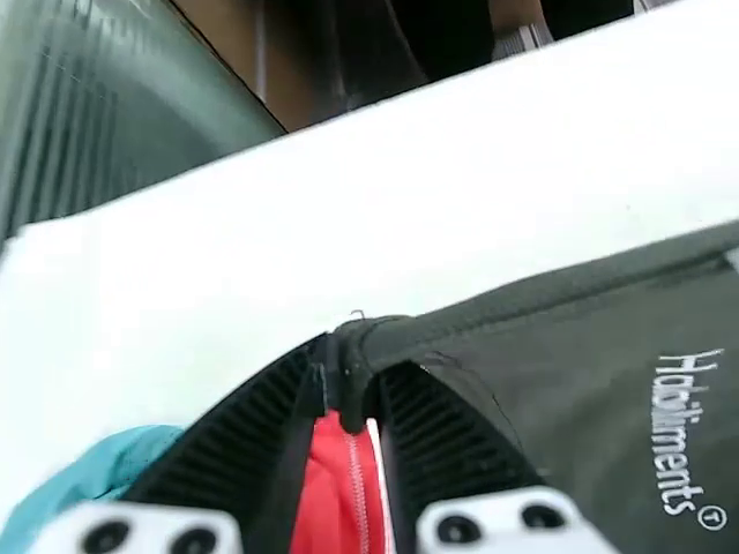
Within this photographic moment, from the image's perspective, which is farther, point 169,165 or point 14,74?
point 169,165

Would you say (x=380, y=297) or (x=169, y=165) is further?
(x=169, y=165)

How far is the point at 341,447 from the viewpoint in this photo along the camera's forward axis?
31.3cm

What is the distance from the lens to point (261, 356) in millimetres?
372

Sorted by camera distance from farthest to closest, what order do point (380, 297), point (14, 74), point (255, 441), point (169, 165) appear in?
point (169, 165) > point (14, 74) > point (380, 297) > point (255, 441)

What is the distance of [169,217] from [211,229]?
0.164ft

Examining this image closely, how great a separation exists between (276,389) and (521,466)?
0.050 metres

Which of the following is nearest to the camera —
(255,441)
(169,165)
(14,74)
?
(255,441)

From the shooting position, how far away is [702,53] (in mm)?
342

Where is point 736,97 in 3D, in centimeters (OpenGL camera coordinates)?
(22.8, 11.2, -32.4)

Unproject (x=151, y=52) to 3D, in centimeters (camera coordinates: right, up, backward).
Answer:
(-37.9, 39.1, -91.2)

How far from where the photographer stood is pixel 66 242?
0.489m

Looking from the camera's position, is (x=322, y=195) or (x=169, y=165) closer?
(x=322, y=195)

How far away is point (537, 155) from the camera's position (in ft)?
1.167

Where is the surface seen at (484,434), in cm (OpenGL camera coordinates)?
(2.1, -2.9, -9.5)

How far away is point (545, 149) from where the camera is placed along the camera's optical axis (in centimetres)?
35.5

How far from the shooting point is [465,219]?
0.357 meters

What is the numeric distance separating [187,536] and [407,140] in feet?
1.181

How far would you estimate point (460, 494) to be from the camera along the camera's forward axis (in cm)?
8.4

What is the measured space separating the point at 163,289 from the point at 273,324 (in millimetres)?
113

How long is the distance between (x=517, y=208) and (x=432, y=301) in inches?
3.32

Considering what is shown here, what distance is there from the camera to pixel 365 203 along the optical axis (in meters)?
0.390

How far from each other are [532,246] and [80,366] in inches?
14.37
